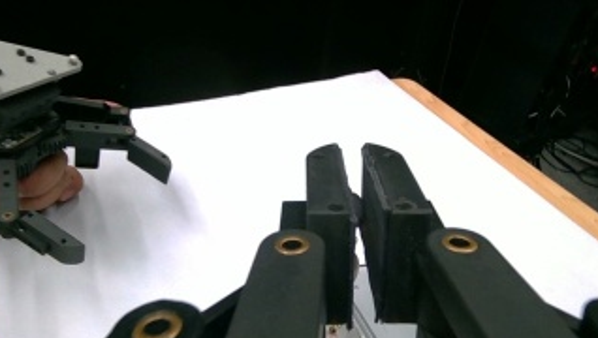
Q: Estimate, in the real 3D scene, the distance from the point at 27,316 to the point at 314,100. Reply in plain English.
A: Taking depth into account, the point at 27,316 and the point at 314,100 are 389 millimetres apart.
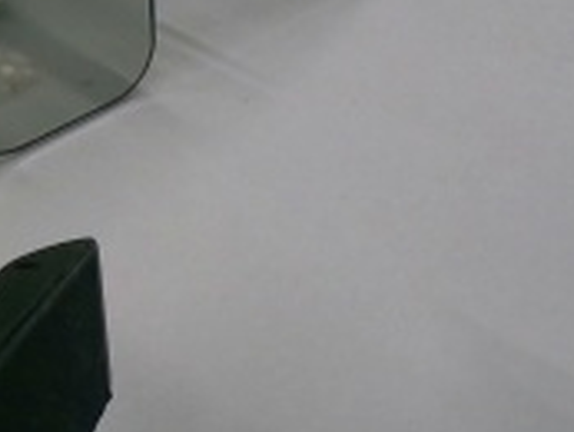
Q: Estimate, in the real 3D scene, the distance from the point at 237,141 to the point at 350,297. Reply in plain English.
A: Taking depth into account, the point at 237,141 and the point at 350,297 are 60 millimetres apart.
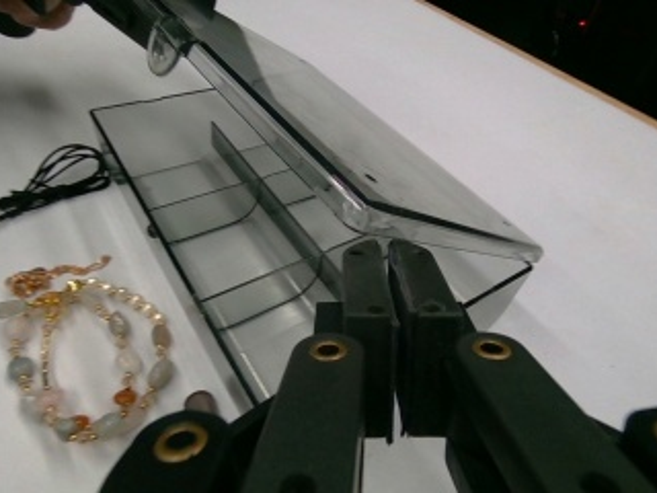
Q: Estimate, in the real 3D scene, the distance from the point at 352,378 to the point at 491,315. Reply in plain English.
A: Taking depth into account, the point at 352,378 and the point at 491,315 are 145 millimetres apart.
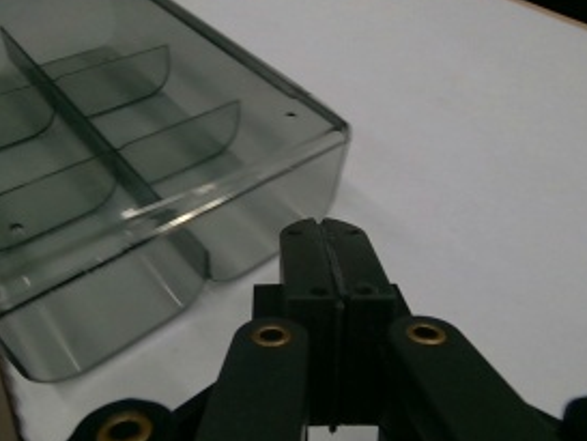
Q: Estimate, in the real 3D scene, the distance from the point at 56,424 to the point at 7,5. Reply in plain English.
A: Taking depth into account, the point at 56,424 and the point at 7,5 are 204 millimetres apart.
